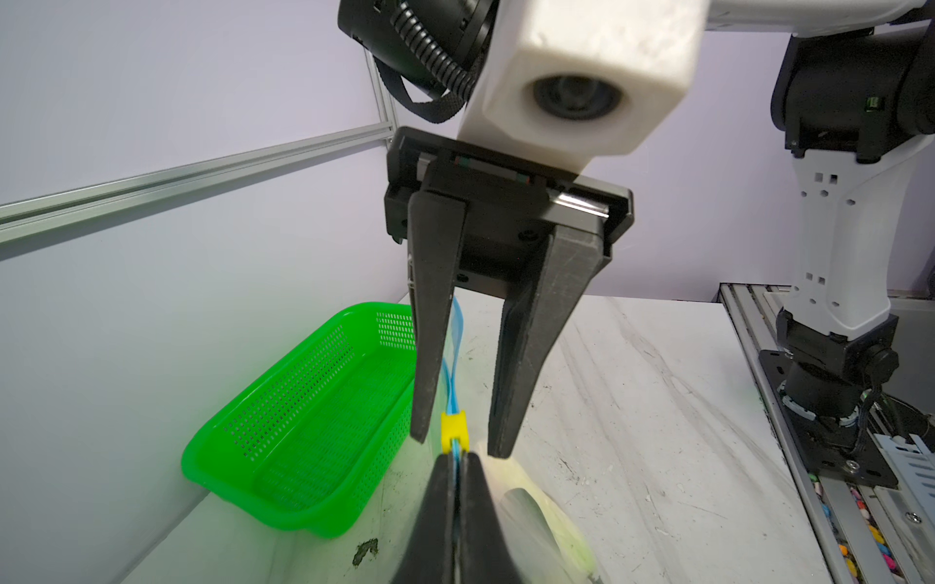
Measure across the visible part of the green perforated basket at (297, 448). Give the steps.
True size ≈ 38.2 cm
Edge pixels: (253, 515), (378, 303)
Apparent size = √((378 - 253)² + (515 - 303)²) = 246 px
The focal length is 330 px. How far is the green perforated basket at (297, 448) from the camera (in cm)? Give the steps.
Distance = focal length · true size / apparent size = 330 · 38.2 / 246 = 51.2 cm
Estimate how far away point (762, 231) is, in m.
0.630
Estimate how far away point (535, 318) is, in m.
0.118
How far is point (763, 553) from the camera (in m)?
0.318
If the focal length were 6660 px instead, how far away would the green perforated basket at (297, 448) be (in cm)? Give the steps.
Distance = focal length · true size / apparent size = 6660 · 38.2 / 246 = 1034.2 cm
